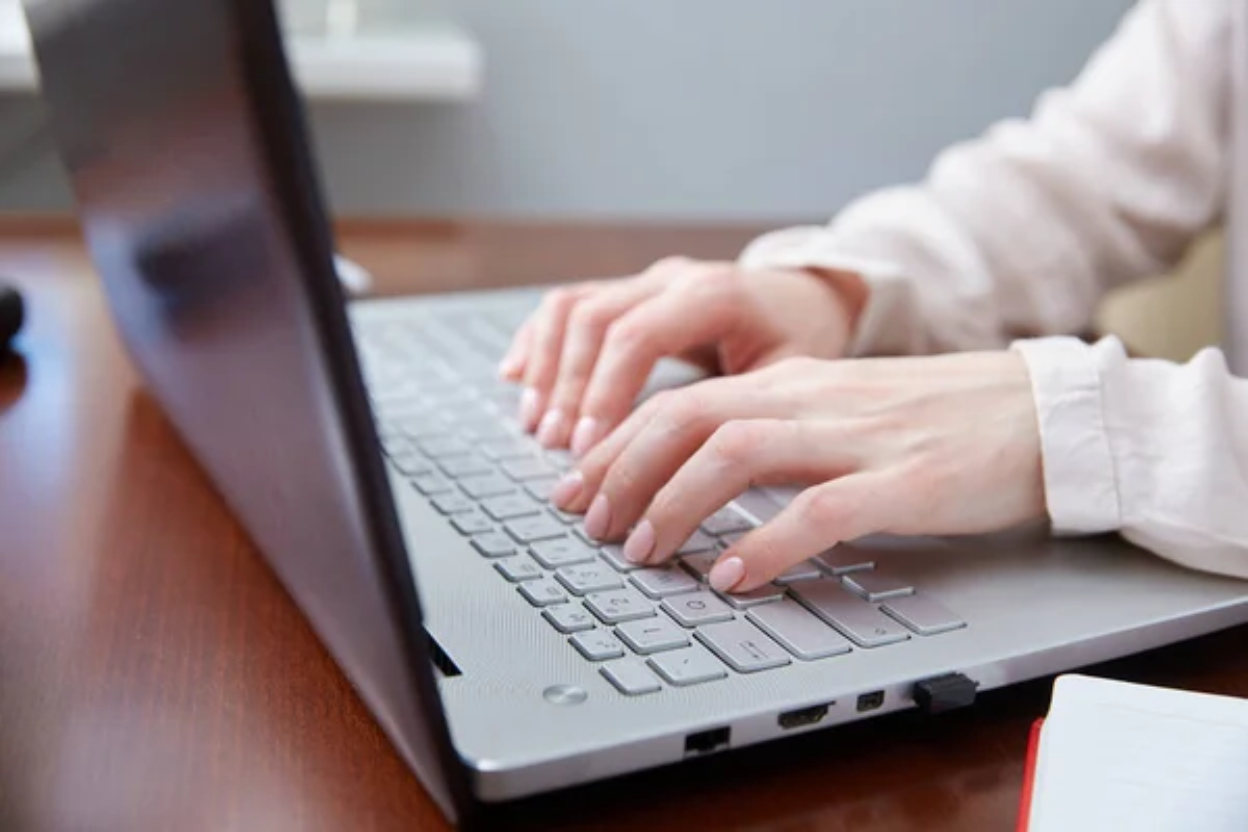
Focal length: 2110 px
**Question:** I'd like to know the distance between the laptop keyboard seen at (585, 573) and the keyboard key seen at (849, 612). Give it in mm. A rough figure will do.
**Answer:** Around 76 mm, point to point.

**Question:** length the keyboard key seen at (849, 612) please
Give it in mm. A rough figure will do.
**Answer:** About 34 mm.

